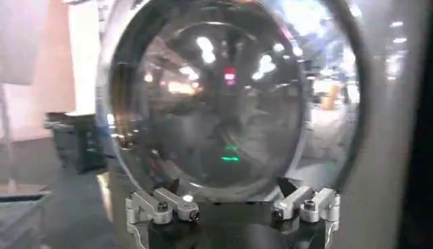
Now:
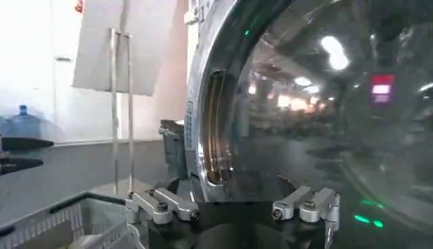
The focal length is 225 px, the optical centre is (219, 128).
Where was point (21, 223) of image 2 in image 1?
out of view
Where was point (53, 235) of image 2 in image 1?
out of view
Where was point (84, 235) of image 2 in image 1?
out of view
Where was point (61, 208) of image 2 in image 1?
out of view
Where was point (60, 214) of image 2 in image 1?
out of view
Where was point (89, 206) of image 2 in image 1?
out of view
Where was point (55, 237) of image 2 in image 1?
out of view
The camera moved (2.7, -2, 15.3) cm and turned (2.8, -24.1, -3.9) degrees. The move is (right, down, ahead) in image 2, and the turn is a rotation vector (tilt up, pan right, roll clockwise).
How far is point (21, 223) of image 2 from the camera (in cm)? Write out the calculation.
Match in image 1: out of view, so can't triangulate
Depth by eye ≈ 65.7 cm
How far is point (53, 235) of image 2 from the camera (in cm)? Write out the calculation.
Match in image 1: out of view, so can't triangulate
Depth by eye ≈ 74.8 cm
